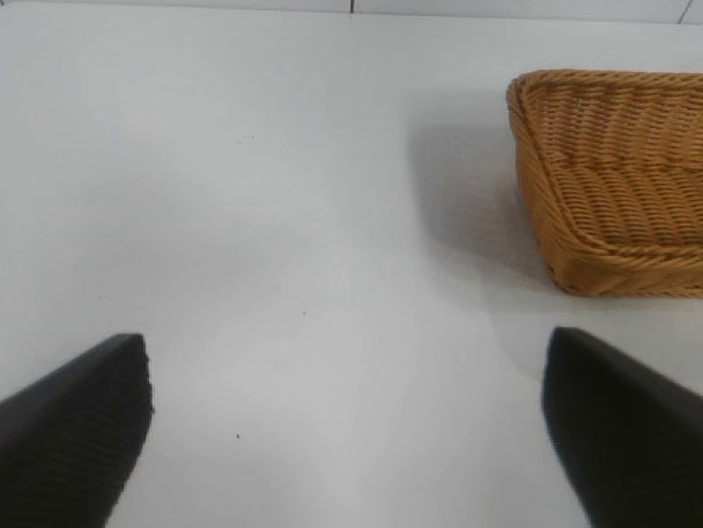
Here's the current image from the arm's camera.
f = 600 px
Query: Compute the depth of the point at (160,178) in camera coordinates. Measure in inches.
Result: 19.5
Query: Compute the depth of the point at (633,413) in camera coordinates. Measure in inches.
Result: 3.7
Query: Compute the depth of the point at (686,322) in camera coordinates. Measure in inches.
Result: 17.1
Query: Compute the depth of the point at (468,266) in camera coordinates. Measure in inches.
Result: 17.9
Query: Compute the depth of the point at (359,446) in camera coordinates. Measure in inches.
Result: 14.3
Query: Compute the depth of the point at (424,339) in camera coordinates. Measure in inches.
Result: 16.2
